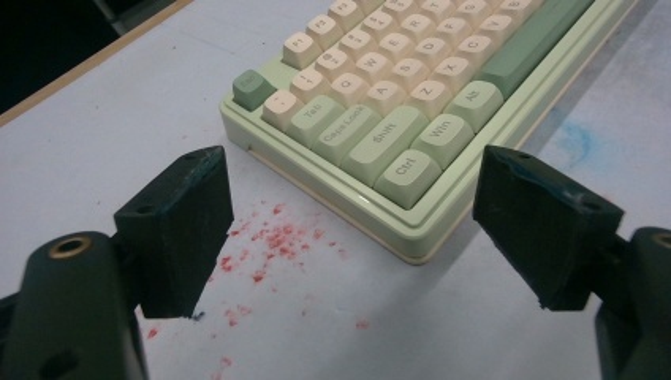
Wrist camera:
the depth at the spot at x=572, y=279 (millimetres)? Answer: roughly 75 mm
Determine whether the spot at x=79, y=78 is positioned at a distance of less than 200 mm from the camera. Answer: no
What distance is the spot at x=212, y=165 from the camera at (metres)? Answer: roughly 0.096 m
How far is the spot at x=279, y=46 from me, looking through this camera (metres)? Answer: roughly 0.276 m
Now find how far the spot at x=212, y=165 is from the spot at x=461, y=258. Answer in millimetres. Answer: roughly 100 mm
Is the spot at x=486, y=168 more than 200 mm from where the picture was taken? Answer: no
